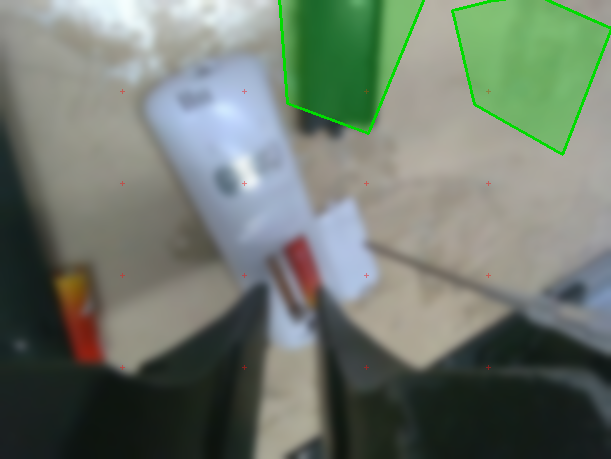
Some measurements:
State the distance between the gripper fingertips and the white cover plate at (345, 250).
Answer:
6.2 cm.
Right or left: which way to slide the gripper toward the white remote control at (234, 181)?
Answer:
Left.
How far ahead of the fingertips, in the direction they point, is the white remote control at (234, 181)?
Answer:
2.3 cm.
